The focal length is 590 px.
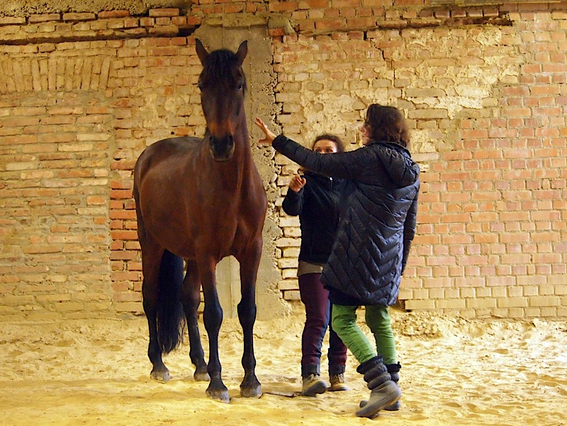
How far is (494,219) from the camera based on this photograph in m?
5.77

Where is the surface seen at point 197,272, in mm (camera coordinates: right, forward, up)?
(-618, 4255, -425)

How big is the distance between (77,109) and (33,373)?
2634mm

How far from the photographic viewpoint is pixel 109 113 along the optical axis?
19.4 ft

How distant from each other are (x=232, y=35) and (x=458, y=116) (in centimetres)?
238

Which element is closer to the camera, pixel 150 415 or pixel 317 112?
pixel 150 415

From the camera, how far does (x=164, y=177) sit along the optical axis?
4077mm

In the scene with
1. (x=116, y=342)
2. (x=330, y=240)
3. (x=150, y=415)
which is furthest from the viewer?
(x=116, y=342)

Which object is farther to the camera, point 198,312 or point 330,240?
point 198,312

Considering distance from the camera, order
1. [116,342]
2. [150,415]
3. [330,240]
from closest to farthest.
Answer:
[150,415]
[330,240]
[116,342]

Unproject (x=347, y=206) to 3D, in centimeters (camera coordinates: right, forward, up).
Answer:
(35, 321, 3)

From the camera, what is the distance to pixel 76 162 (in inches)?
231

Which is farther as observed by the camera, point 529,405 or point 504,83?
point 504,83

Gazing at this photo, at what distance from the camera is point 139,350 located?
5314mm

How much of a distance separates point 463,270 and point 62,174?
159 inches

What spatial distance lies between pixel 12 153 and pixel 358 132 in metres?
3.45

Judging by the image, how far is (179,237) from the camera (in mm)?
3917

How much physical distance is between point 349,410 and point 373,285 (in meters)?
0.73

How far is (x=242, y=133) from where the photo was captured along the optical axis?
351 cm

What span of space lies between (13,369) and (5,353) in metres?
0.67

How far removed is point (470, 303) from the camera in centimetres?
573

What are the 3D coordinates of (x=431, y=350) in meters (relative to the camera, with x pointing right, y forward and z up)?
(1.26, 5.07, -1.17)

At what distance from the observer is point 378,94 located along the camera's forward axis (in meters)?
5.86
